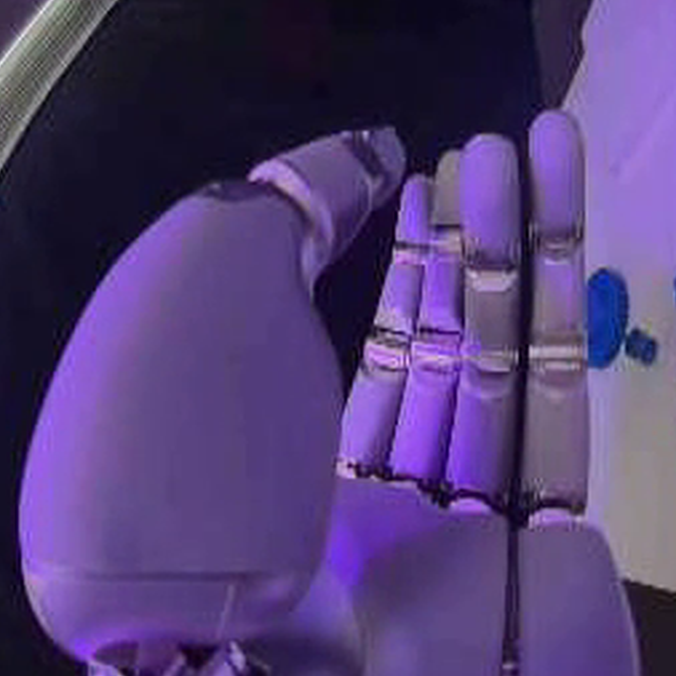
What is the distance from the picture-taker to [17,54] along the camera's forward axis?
31.78 inches

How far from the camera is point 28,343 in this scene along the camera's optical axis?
732mm

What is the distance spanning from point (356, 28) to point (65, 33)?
1.169 meters

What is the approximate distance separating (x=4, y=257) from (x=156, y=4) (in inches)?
35.67

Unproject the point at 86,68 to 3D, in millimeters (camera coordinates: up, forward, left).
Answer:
(756, 948, 919)

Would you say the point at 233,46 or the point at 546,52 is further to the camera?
the point at 233,46

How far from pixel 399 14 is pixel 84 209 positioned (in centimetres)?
94.2

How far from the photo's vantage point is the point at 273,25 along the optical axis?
0.832m

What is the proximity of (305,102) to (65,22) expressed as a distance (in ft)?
3.723

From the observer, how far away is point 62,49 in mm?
939

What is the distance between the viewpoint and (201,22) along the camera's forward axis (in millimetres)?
891

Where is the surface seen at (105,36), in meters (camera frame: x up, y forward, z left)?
(0.896, 0.984, 0.893)

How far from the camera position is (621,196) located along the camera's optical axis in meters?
0.218

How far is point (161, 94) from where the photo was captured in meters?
0.841

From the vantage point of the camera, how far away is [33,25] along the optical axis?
0.821m

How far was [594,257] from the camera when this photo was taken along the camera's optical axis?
0.853 feet

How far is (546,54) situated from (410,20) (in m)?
0.488

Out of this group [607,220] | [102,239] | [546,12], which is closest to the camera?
[607,220]

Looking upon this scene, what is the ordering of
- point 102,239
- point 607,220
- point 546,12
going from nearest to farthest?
point 607,220 → point 546,12 → point 102,239

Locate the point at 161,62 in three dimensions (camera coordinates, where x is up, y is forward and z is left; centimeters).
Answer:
(66.1, 87.8, 54.1)

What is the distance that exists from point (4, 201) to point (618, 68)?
151.0 cm

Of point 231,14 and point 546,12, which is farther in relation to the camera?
point 231,14

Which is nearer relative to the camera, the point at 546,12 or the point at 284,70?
the point at 546,12
